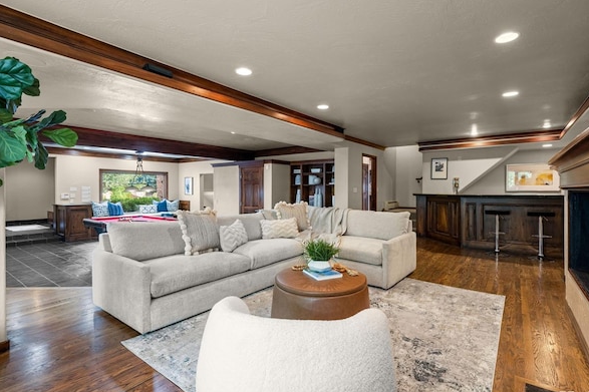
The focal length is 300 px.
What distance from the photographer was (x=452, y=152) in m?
7.29

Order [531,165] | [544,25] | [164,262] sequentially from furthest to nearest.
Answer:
[531,165] > [164,262] > [544,25]

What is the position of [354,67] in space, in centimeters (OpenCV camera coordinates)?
(57, -120, 277)

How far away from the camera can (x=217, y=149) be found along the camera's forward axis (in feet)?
26.6

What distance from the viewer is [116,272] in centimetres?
279

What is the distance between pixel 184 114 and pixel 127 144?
3.45 meters

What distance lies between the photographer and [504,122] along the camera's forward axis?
5021 mm

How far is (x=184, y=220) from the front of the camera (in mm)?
3377

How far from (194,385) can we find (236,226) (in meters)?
2.08

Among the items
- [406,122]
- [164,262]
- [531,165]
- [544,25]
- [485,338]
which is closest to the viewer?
[544,25]

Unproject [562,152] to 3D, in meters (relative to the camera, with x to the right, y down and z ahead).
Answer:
(1.95, -0.31, 2.12)

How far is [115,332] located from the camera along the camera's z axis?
2617mm

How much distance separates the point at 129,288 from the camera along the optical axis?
2.61m

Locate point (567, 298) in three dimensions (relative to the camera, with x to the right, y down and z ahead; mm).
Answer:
(2720, 1017, 2931)

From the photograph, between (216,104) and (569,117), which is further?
(569,117)

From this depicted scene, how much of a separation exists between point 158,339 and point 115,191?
26.8 ft

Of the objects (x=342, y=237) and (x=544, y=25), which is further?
(x=342, y=237)

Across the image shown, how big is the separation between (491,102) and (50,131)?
4557 mm

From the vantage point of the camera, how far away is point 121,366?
6.97 ft

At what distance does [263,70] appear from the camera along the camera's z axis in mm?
2857

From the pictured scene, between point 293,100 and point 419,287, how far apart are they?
2833 millimetres

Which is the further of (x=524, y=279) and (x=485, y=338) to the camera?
(x=524, y=279)

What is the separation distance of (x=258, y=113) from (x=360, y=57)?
5.38 feet
